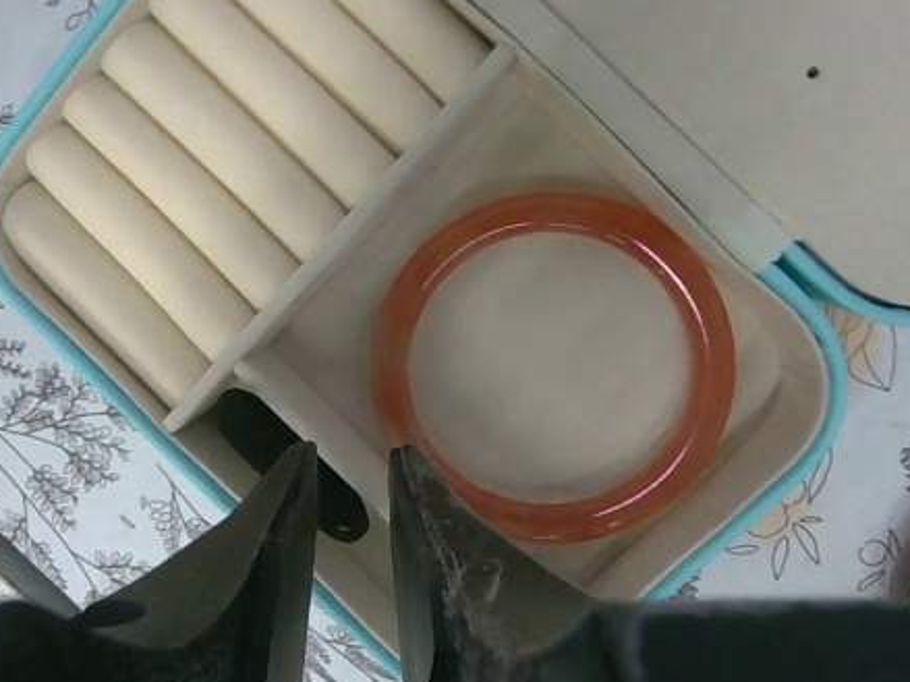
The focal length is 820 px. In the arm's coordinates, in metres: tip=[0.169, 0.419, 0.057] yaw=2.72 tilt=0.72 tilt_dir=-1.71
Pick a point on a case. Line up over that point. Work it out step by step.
Case: at (720, 52)
Going straight down, the gripper lands at: (388, 417)
Error right in the picture ≈ 0.061 m
Error up in the picture ≈ 0.072 m
Picture right, in the arm's axes = (cos(yaw), sin(yaw)) = (cos(2.72), sin(2.72)) = (-0.912, 0.409)
Picture up, in the arm's axes = (-sin(yaw), cos(yaw)) = (-0.409, -0.912)
Move = error right · picture right + error up · picture up = 0.061 · (-0.912, 0.409) + 0.072 · (-0.409, -0.912) = (-0.085, -0.041) m
Goal = tip + move = (0.169, 0.419) + (-0.085, -0.041) = (0.084, 0.378) m
Length of the move = √((-0.085)² + (-0.041)²) = 0.094 m
Lined up already (within 0.02 m)? 0.094 ≥ 0.02, so no
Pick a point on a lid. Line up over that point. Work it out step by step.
Lid: at (803, 11)
Going straight down, the gripper lands at: (388, 417)
Error right in the picture ≈ 0.074 m
Error up in the picture ≈ 0.078 m
Picture right, in the arm's axes = (cos(yaw), sin(yaw)) = (cos(2.72), sin(2.72)) = (-0.912, 0.409)
Picture up, in the arm's axes = (-sin(yaw), cos(yaw)) = (-0.409, -0.912)
Move = error right · picture right + error up · picture up = 0.074 · (-0.912, 0.409) + 0.078 · (-0.409, -0.912) = (-0.099, -0.041) m
Goal = tip + move = (0.169, 0.419) + (-0.099, -0.041) = (0.070, 0.378) m
Length of the move = √((-0.099)² + (-0.041)²) = 0.107 m
Lined up already (within 0.02 m)? 0.107 ≥ 0.02, so no
